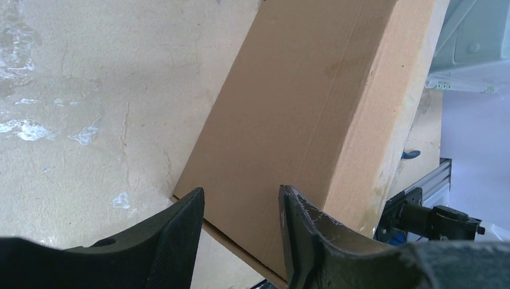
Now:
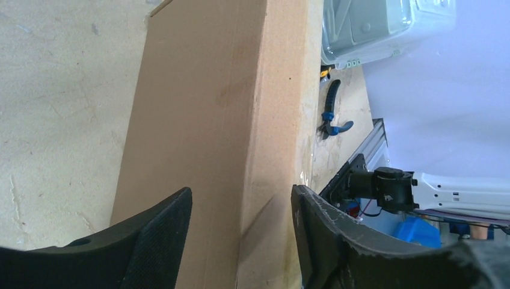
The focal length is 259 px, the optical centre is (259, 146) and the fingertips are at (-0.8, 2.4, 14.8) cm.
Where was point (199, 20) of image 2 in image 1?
[319, 3]
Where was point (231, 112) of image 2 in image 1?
[340, 83]
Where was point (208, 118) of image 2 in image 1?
[313, 87]
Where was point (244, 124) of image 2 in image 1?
[353, 94]
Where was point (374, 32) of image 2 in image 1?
[482, 53]
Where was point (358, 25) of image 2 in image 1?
[464, 44]
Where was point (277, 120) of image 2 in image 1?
[383, 99]
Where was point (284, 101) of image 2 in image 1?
[393, 85]
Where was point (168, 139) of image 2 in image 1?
[263, 102]
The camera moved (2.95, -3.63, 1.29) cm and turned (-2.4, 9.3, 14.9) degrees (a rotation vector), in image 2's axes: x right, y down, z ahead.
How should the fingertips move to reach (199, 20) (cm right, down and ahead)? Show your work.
Match in image 1: (319, 3)
Lens distortion: small
Without the rotation = (319, 3) rotated by (2.4, -9.3, -14.9) degrees = (237, -15)
Parallax in x = 237 - 199 = 38 px
Pixels from centre = 237 - 259 = -22 px
Depth = (focal length * move right - pixels from centre * move ahead) / parallax = (259 * 2.95 - (-22) * 1.29) / 38 = (764.05 - (-28.38)) / 38 = 792.43 / 38 = 20.9 cm
Right of the camera = (x - centre x) * depth / focal length = (199 - 259) * 20.9 / 259 = -4.8 cm
Down from the camera = (y - centre y) * depth / focal length = (20 - 146) * 20.9 / 259 = -10.2 cm
From the fingertips = (right, down, depth) - fingertips = (-4.8, -10.2, 20.9) - (-0.8, 2.4, 14.8) = (-4.0, -12.6, 6.1) cm
Between the fingers? no
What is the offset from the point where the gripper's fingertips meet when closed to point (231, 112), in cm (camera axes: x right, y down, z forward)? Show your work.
Match in image 1: (340, 83)
Lens distortion: small
Without the rotation = (340, 83) rotated by (2.4, -9.3, -14.9) degrees = (277, 61)
Parallax in y = 61 - 112 = -51 px
Pixels from centre = 61 - 146 = -85 px
Depth = (focal length * move down - pixels from centre * move ahead) / parallax = (259 * (-3.63) - (-85) * 1.29) / (-51) = (-940.17 - (-109.65)) / (-51) = -830.52 / (-51) = 16.3 cm
Right of the camera = (x - centre x) * depth / focal length = (231 - 259) * 16.3 / 259 = -1.8 cm
Down from the camera = (y - centre y) * depth / focal length = (112 - 146) * 16.3 / 259 = -2.1 cm
From the fingertips = (right, down, depth) - fingertips = (-1.8, -2.1, 16.3) - (-0.8, 2.4, 14.8) = (-1.0, -4.5, 1.5) cm
Between the fingers? no
